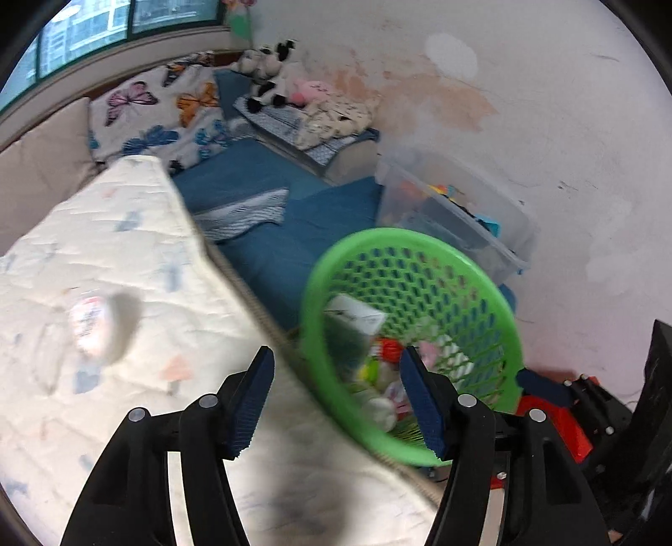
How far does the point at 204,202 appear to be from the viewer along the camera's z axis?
72.4cm

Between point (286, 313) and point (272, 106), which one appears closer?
point (286, 313)

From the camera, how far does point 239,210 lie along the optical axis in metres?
0.713

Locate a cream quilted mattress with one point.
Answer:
(125,273)

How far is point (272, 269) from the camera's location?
616 mm

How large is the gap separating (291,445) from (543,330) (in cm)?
100.9

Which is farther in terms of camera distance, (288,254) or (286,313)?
(288,254)

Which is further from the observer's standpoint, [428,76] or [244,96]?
[244,96]

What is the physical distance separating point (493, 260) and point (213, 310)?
571 mm

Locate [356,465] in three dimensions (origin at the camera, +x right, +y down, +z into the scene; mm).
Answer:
(15, 129, 154)

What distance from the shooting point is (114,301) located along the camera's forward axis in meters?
0.181

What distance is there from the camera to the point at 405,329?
0.431 metres

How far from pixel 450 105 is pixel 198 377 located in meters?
0.908

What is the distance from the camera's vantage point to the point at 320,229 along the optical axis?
725 mm

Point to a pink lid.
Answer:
(90, 328)

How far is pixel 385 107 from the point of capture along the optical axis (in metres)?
0.771

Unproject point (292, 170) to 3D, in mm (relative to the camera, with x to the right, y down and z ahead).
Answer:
(-163, -433, 900)

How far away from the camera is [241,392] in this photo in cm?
7.9

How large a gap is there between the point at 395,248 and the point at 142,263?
29.9 centimetres

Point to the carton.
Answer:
(353,315)
